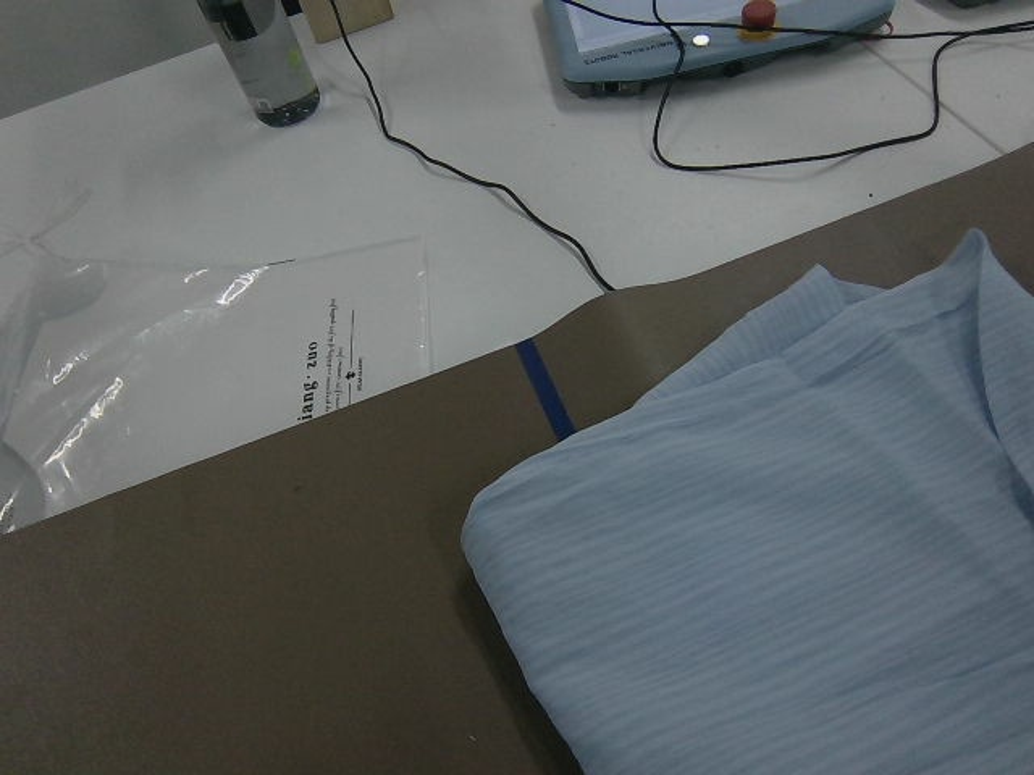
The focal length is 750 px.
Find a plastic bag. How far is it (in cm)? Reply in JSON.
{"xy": [210, 356], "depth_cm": 57.4}
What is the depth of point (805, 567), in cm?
30.0
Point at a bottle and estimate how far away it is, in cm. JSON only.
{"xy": [257, 58], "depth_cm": 69.8}
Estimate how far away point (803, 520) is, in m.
0.31
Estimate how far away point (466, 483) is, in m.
0.36
